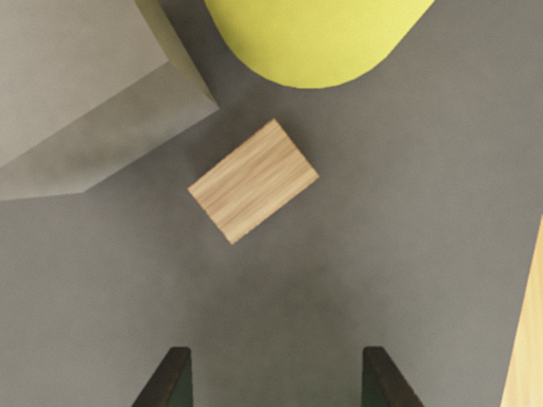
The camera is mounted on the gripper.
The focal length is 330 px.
Q1. How far does the arm still need to advance before the fingertips are even with the block at (252,181), in cm?
A1. 2.5

Q2. How far does the arm still need to advance before the fingertips are even with the spot at (299,178), in cm?
A2. 2.5

Q3. How far does the arm still need to advance before the fingertips are even with the spot at (140,207), in cm?
A3. 4.2

Q4. How far does the arm still need to advance before the fingertips are even with the spot at (98,188), in cm?
A4. 4.3

Q5. In the wrist camera image, what side-to-side and up-down translation aligns the tool tip with the block at (88,91), in cm? Use signs: + is right and up.
A5. (-4.2, 7.9)

Q6. Relative to the gripper, how far over to the left or right is the block at (252,181), in cm? Use signs: + is right.
A6. -0.8

Q7. Horizontal and vertical move so the jaws point at the spot at (299,178), in cm? Use signs: + is right and up.
A7. (0.8, 5.7)

Q8. side-to-side offset of the spot at (98,188) from fingertips
(Unit: cm) Count right as positive.
A8. -7.2

